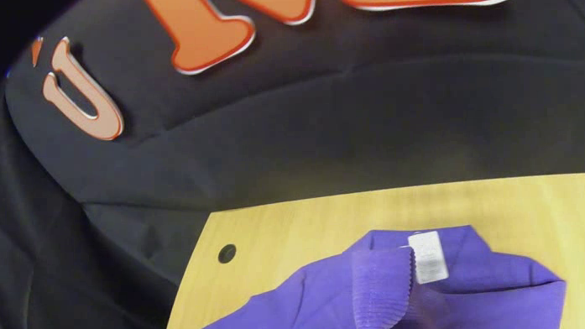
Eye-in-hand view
extra depth of the spot at column 153, row 265 over the spot at column 444, row 84 - 467 mm
the purple shirt located at column 491, row 320 camera distance - 200 mm
the spot at column 224, row 137 observed depth - 423 mm
the spot at column 430, row 87 z distance from camera - 282 mm
real distance the purple shirt located at column 491, row 320 to the spot at column 430, row 87 - 335 mm
closer one (the spot at column 264, row 113, the spot at column 485, row 300) - the spot at column 485, row 300
estimated depth of the spot at column 218, row 317 - 436 mm
